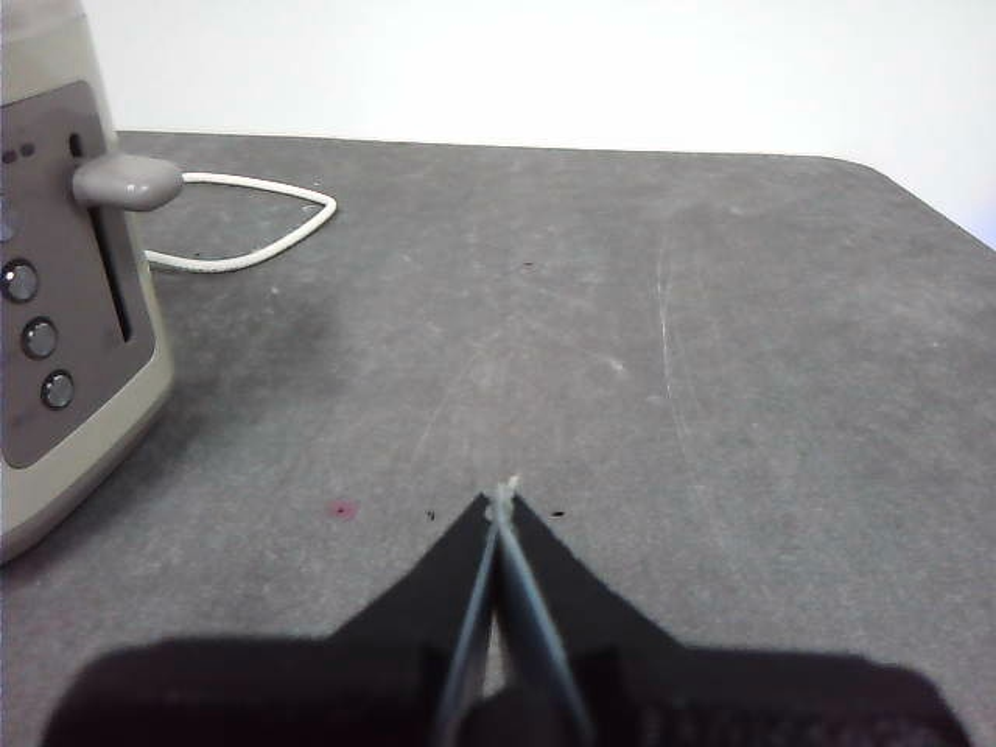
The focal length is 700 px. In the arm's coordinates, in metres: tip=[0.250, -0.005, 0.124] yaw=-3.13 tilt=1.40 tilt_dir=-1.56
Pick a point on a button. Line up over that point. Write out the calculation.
Button: at (39, 338)
Where the gripper would land: below the image
Gap right in the image ≈ -0.151 m
Gap up in the image ≈ 0.100 m
Image right, in the arm's axes = (cos(yaw), sin(yaw)) = (cos(-3.13), sin(-3.13)) = (-1.000, -0.012)
Image up, in the arm's axes = (-sin(yaw), cos(yaw)) = (0.012, -1.000)
Move = gap right × image right + gap up × image up = -0.151 × (-1.000, -0.012) + 0.100 × (0.012, -1.000) = (0.152, -0.098) m
Goal = tip + move = (0.250, -0.005) + (0.152, -0.098) = (0.402, -0.103) m
Length of the move = √(0.152² + (-0.098)²) = 0.181 m
Lined up before moving (within 0.02 m)? 0.181 ≥ 0.02, so no
